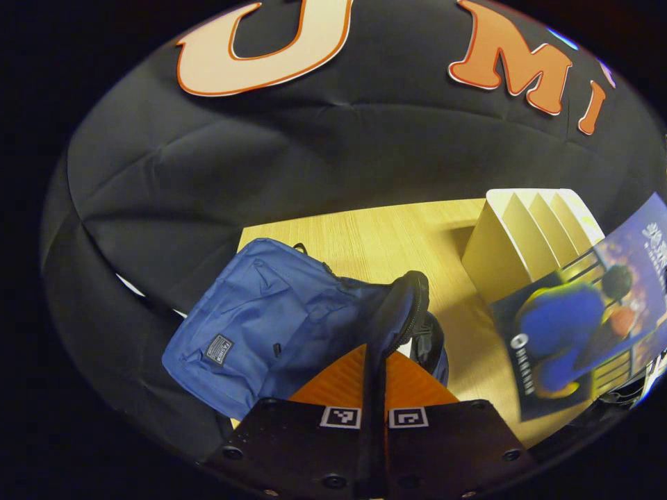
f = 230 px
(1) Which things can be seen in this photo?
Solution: A blue bag, a wooden table, a cream file organiser, a printed booklet or poster, a black cloth backdrop with large letters, and a gripper with orange fingers.
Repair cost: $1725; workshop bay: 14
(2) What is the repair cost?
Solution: $1725
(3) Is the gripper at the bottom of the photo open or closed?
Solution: It looks closed
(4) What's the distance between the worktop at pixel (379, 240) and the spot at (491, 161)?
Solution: 382 millimetres
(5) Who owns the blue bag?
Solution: The photo can't tell
